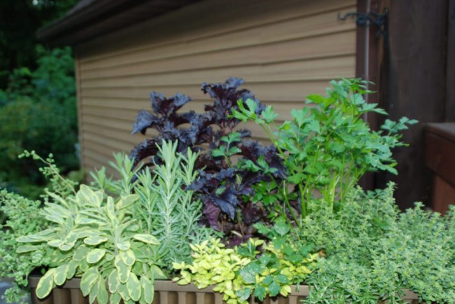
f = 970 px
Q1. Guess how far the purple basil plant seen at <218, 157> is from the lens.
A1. 1.41 m.

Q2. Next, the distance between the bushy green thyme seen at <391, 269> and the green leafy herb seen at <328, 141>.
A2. 0.23 m.

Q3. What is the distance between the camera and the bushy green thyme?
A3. 1.21 m.

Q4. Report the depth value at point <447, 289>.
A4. 1.22 m.

